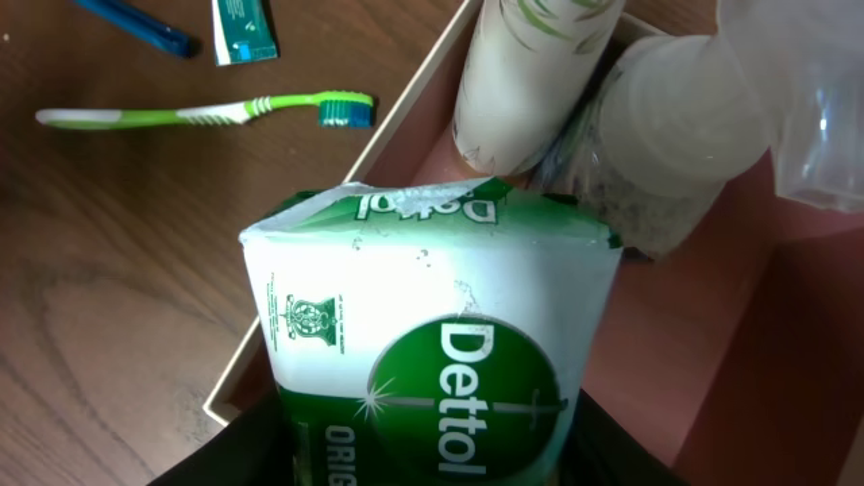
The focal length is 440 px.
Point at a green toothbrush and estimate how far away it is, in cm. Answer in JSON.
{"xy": [343, 105], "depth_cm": 24.0}
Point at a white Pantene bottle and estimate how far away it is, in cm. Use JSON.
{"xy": [542, 38], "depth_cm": 10.4}
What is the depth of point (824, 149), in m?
0.09
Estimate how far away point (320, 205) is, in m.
0.07
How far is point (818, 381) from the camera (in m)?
0.17
